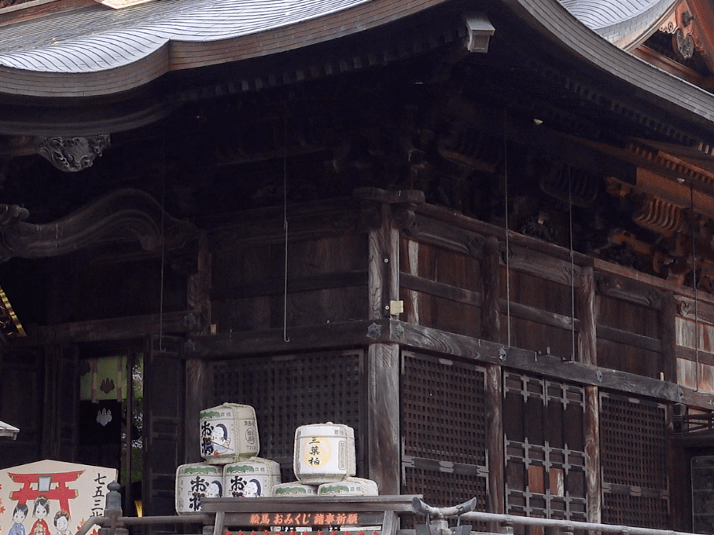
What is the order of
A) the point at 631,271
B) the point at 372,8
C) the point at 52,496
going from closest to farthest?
the point at 372,8 → the point at 52,496 → the point at 631,271

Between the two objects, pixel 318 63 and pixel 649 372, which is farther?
pixel 649 372

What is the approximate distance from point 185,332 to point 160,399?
597 millimetres

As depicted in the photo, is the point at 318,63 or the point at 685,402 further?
the point at 685,402

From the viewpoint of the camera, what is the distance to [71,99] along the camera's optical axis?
11.5 m

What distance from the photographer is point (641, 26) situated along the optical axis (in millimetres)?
14991

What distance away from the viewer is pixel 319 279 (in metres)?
13.4

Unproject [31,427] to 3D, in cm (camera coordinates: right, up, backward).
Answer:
(-278, -138, -1452)

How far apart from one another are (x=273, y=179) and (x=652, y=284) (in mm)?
5068

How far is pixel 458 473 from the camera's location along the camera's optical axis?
45.1ft

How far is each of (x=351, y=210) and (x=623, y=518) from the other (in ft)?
15.7

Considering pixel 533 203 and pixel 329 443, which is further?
pixel 533 203

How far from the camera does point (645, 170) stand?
15.7m

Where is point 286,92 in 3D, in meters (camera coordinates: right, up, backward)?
(-0.52, 1.29, -12.70)

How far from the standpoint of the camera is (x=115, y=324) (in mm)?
14012

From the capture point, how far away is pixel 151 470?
45.3 feet

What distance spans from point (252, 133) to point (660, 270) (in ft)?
18.4

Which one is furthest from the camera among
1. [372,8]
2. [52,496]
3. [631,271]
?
[631,271]

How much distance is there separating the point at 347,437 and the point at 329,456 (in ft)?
0.71

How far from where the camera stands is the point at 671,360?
17304 mm

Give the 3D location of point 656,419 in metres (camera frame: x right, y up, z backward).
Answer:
(2.82, -1.46, -16.98)

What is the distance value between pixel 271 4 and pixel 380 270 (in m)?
2.49

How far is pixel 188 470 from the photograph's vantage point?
13211mm
